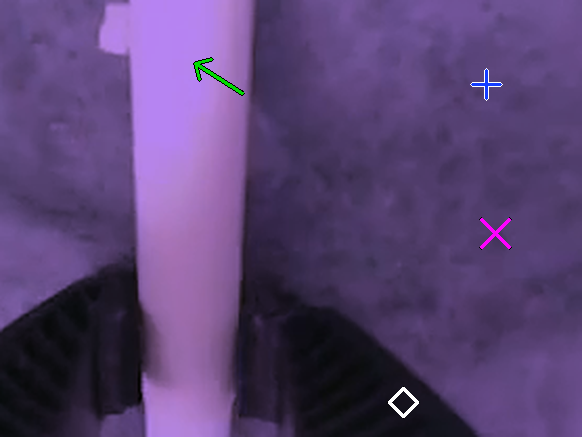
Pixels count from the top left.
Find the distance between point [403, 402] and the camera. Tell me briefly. 104 millimeters or so.
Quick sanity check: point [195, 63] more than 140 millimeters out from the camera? No.
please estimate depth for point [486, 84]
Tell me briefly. The camera is 101 millimeters from point [486, 84].
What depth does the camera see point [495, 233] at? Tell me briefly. Roughly 112 millimeters.
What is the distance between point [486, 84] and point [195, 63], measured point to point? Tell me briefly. It's about 32 millimeters.
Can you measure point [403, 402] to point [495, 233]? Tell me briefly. Roughly 23 millimeters.
